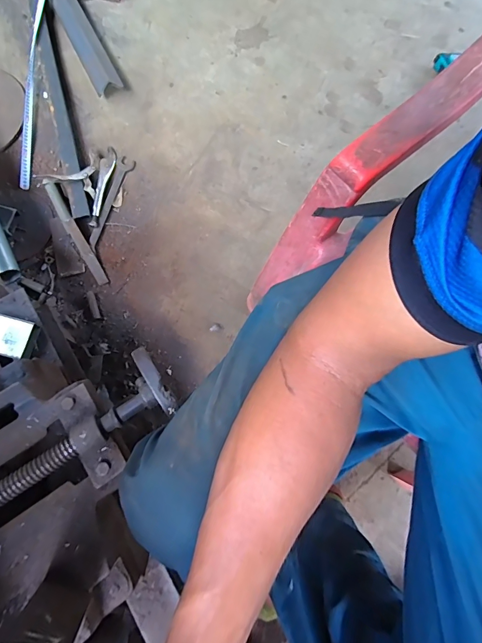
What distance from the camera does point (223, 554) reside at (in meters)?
0.256

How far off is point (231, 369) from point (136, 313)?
535 millimetres

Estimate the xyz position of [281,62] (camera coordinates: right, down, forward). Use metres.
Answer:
(0.111, -0.729, 0.990)

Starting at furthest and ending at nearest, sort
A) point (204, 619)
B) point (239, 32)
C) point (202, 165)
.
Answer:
point (239, 32) → point (202, 165) → point (204, 619)

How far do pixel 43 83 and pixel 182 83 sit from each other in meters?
0.377

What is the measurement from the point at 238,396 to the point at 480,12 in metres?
1.452

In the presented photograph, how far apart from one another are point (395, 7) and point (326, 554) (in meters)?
1.391

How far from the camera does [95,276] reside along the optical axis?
827 mm

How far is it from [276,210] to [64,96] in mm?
633

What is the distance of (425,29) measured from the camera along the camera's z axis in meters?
1.079

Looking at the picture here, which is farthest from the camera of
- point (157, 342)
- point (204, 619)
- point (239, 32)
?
point (239, 32)

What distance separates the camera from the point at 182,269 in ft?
2.829

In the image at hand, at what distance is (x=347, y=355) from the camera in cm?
27.5

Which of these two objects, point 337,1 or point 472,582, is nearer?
point 472,582

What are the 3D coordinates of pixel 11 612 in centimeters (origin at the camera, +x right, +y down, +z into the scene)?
(-22.5, 27.6, 38.3)

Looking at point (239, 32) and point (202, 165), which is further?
point (239, 32)

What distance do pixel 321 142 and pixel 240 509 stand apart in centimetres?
94.4

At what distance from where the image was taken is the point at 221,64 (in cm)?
97.8

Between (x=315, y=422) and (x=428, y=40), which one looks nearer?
(x=315, y=422)

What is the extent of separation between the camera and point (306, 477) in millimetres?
272

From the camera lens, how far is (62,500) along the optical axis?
1.318 ft

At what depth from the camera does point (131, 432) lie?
22.40 inches

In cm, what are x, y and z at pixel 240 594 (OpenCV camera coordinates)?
(-0.4, 15.8, 25.0)
